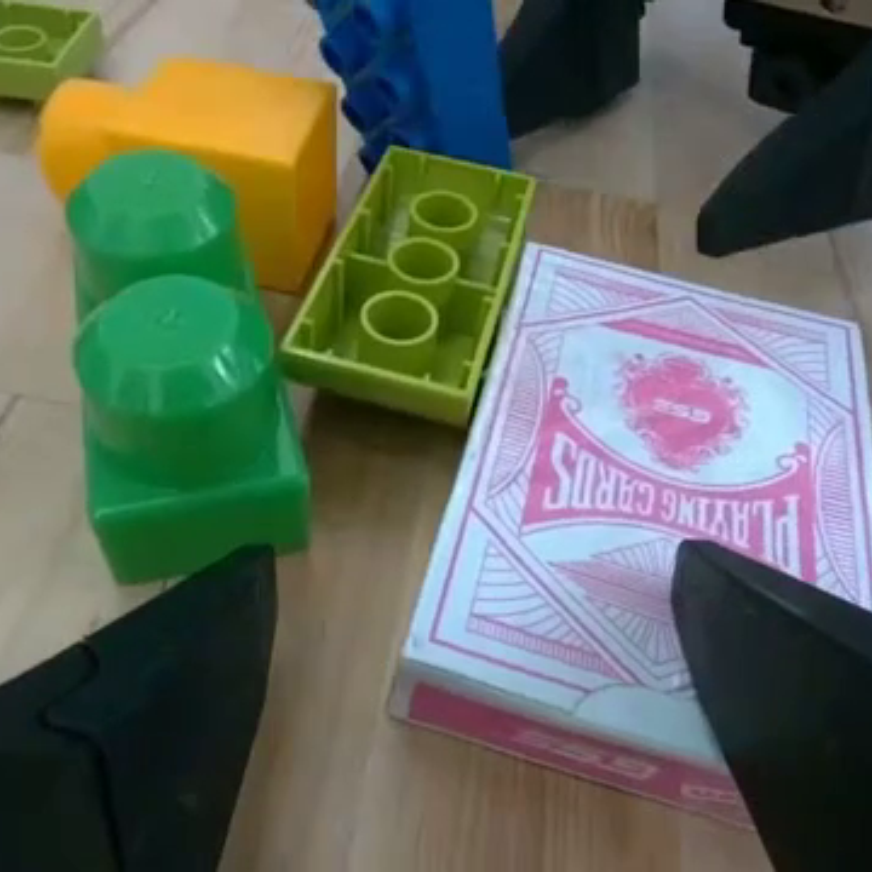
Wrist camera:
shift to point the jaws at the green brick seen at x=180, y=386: left 42 mm, up 27 mm
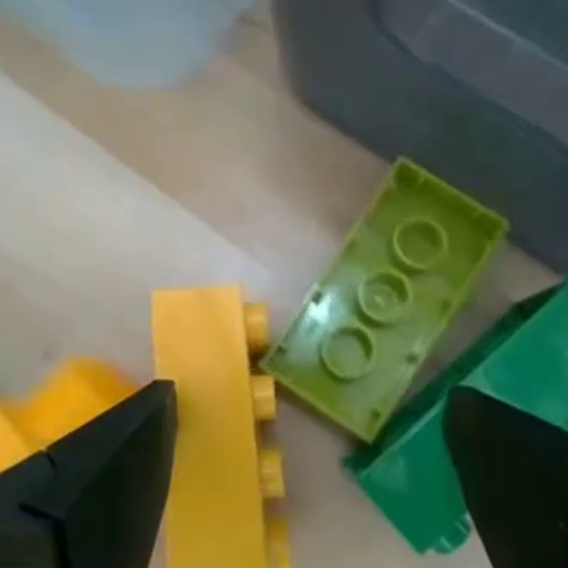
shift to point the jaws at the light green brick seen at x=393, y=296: right 21 mm, up 12 mm
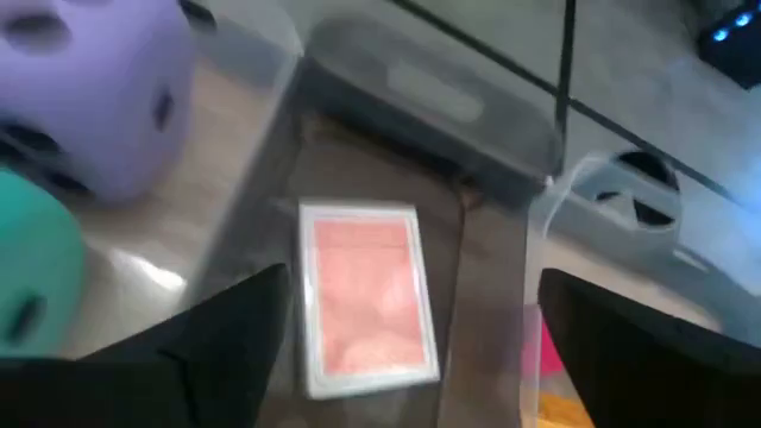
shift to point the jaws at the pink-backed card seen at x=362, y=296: left 20 mm, down 50 mm
